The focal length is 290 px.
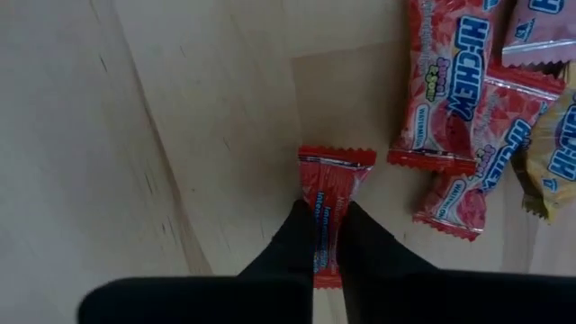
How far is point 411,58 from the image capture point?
3.37 inches

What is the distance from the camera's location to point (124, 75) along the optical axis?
0.287 feet

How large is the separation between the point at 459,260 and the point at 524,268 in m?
0.03

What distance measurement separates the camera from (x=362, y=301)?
0.220 feet

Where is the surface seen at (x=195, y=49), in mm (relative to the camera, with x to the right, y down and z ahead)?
(-28, -34, 86)

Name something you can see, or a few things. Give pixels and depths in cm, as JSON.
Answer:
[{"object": "red wrapped candy", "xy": [335, 202], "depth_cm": 9.4}]

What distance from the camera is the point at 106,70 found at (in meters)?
0.09

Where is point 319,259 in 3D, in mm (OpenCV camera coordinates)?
(9, 30, 91)

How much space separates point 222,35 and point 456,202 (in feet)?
0.31

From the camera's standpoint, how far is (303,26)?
0.09 metres

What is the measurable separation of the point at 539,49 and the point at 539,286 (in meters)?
0.08

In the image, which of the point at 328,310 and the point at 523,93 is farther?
the point at 328,310

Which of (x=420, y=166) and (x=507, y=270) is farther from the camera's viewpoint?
(x=507, y=270)

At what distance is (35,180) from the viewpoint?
98 mm

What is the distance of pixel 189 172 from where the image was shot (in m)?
0.10

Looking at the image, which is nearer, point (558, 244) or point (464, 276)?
point (464, 276)

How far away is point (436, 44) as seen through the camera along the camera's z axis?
80mm
